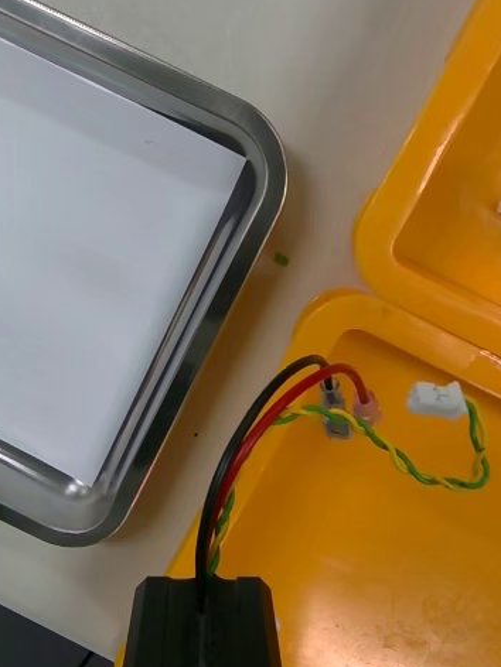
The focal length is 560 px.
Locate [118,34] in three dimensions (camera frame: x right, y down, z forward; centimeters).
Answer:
(-6.7, -15.3, 27.6)

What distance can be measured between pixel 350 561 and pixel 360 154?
22.9cm

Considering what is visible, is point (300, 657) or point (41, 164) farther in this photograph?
point (300, 657)

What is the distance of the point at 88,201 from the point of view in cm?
29.1

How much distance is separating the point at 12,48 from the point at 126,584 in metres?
0.317

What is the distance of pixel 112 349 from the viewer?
0.310 metres

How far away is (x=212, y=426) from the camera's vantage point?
321 mm

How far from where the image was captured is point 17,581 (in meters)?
0.352

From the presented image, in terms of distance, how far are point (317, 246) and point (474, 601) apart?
0.741ft

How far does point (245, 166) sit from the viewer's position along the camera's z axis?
27.6 cm

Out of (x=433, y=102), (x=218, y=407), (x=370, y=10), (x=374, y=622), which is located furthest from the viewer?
(x=374, y=622)

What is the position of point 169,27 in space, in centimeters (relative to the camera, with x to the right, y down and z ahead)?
(-4.1, -15.4, 27.4)

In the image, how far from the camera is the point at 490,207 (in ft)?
0.941

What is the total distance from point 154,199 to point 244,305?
0.074 m

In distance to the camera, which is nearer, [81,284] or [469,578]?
[81,284]

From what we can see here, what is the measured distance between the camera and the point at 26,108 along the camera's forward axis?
0.281 m

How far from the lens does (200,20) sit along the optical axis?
273 mm

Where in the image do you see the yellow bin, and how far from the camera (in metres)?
(344, 314), 0.236 metres
